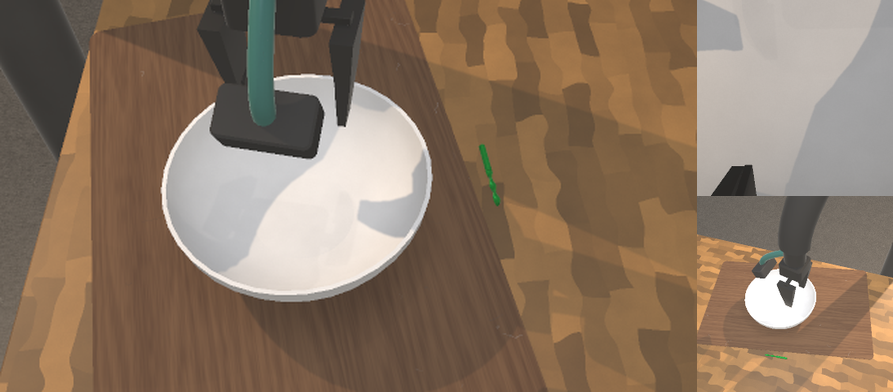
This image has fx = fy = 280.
**Estimate the distance between the camera and the spot at [869, 49]. Measure in m. A rough figure will do. Reply in plain English.**
Depth: 0.14 m.

**Guess how far the spot at [802, 59] is from the lens. Measure in m. A rough figure will do. Reply in plain English.**
Close to 0.15 m.

**I need the actual distance from the spot at [869, 49] to the spot at [702, 53], not the on-screen one. Measure in m. A rough figure will do. Reply in plain English.**
0.08 m

**What distance separates the bowl at pixel [820, 46] from the camera in m? A rough figure will do. Reply in plain English.**
Depth: 0.14 m.

**Find the depth of the spot at [817, 118]. Measure in m. A rough figure will do. Reply in plain English.**
Looks like 0.16 m.

**Along the viewing direction, how far away is the spot at [775, 99] in m? A rough figure will do. Reply in plain English.**
Depth: 0.16 m.

**Any idea how far the spot at [775, 99] is from the bowl at pixel [820, 46] in m? A rough figure will do. Reply in plain English.**
It comes to 0.04 m.

